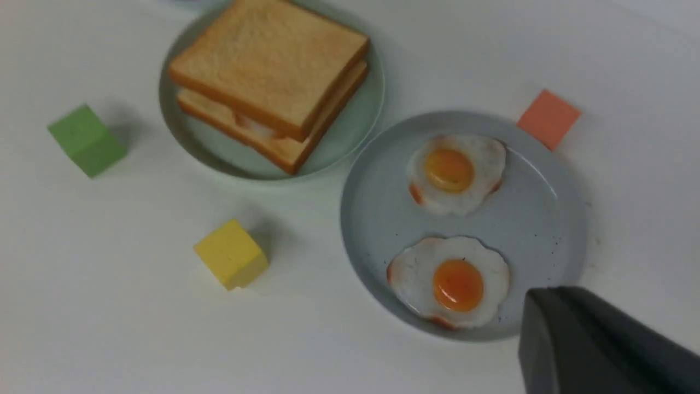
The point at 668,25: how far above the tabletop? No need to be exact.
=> Its height is 0 cm.
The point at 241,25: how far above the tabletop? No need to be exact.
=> It's 4 cm up.
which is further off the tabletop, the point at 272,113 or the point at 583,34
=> The point at 272,113 is higher.
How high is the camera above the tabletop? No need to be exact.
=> The camera is at 37 cm.
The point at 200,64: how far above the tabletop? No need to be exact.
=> It's 5 cm up.
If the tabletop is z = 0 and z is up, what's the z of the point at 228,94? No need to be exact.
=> Its height is 5 cm.
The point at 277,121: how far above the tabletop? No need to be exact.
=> Its height is 5 cm.
